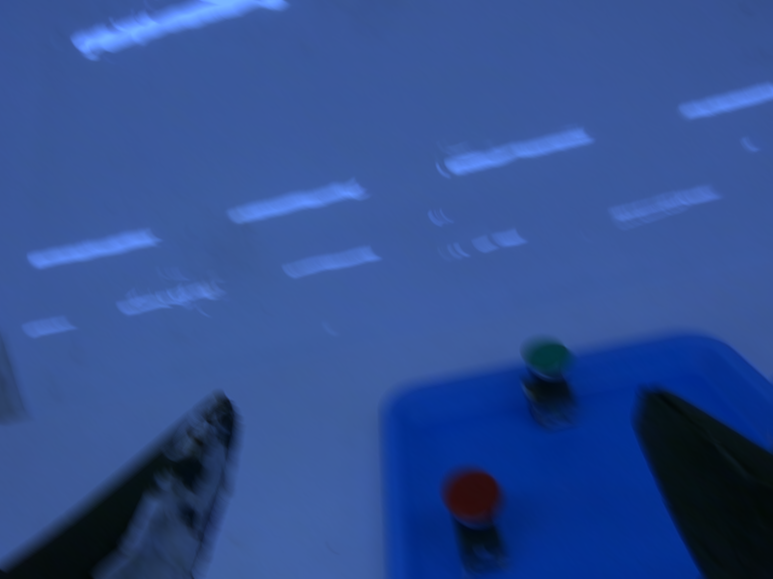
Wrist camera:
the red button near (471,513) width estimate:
37 mm
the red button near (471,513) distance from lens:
306 mm
